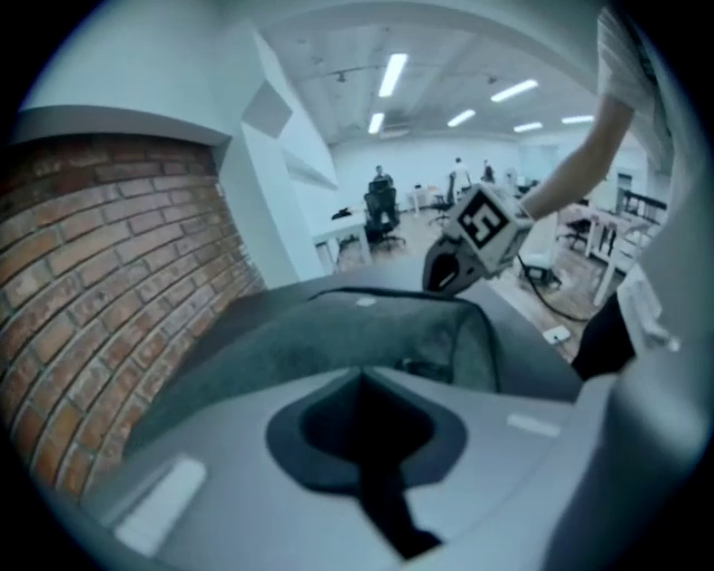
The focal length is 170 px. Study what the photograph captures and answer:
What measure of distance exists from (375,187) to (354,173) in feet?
9.262

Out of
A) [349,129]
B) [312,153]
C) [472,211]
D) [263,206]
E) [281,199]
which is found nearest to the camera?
[472,211]

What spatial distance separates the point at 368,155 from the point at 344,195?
4.616ft

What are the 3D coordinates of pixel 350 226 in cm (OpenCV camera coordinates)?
(-7.0, -51.2, 142.7)

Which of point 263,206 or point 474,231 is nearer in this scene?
point 474,231

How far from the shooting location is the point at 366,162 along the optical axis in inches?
167.23

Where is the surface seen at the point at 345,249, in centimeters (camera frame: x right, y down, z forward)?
(-27.1, -71.9, 331.1)

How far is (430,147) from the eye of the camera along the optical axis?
400.6cm

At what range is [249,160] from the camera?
0.545 m

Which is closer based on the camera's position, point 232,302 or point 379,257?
point 232,302

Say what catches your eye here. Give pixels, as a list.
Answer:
- bag (336, 336)

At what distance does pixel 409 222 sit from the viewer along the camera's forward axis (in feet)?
13.440

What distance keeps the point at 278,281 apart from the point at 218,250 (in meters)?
0.337

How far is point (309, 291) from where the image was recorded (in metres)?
0.494

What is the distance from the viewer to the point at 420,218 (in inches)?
169.08

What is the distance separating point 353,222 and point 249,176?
3.561 feet

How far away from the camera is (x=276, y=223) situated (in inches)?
27.48

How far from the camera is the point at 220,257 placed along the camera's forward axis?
555 millimetres
